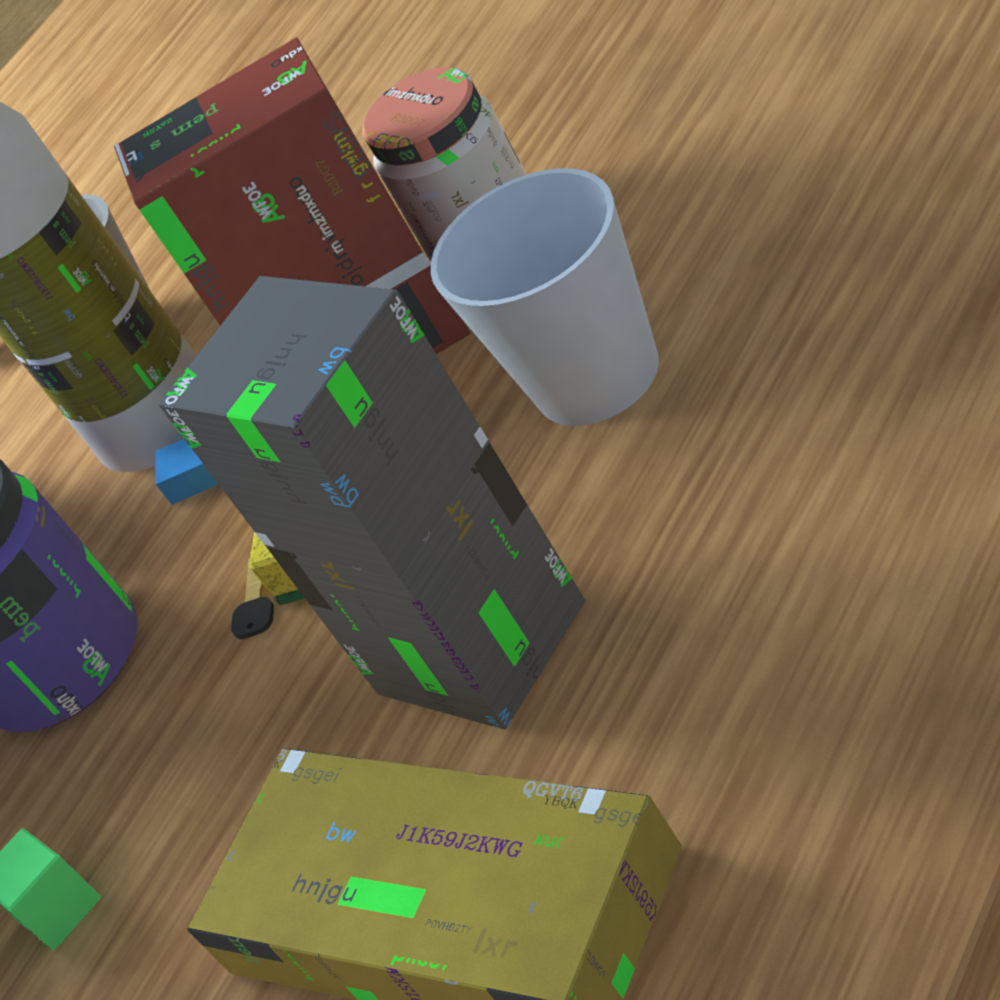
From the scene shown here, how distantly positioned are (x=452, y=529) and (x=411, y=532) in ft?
0.079

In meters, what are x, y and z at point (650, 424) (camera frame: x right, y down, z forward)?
(0.069, -0.035, 0.905)

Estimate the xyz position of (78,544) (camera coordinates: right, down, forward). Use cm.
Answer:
(-19.9, 2.1, 92.5)

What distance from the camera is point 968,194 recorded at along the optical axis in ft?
3.018

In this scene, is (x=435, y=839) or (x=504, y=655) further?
(x=504, y=655)

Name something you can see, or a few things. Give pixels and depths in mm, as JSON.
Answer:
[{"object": "cup", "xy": [565, 321], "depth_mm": 866}, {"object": "box", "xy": [436, 884], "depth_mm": 728}]

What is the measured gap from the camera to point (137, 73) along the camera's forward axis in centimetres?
137.1

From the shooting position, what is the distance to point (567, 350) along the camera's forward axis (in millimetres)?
880

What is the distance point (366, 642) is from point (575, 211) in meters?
0.235

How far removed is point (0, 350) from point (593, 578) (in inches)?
19.72

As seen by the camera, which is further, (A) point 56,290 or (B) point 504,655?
(A) point 56,290

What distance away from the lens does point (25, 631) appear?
893 mm

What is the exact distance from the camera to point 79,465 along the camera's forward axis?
1.076 m

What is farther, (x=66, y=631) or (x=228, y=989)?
(x=66, y=631)

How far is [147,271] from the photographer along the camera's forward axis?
3.887 feet

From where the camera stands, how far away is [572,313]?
34.05 inches

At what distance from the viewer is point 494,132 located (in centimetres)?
99.2

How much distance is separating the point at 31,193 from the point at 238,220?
10.3cm
